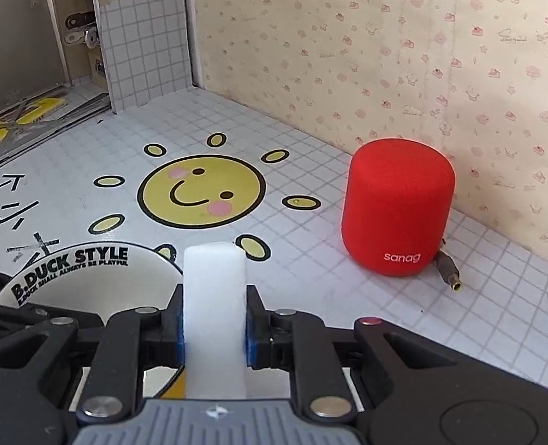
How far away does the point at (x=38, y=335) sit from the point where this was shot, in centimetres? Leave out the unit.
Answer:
7.2
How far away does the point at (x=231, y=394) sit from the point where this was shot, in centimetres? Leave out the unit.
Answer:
10.4
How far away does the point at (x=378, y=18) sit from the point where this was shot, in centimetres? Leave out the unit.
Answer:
30.7
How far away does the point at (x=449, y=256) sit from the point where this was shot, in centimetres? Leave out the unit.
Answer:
29.8
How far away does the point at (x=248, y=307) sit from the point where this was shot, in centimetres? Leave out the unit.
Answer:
11.0
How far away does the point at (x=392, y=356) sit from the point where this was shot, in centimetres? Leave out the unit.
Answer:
7.5
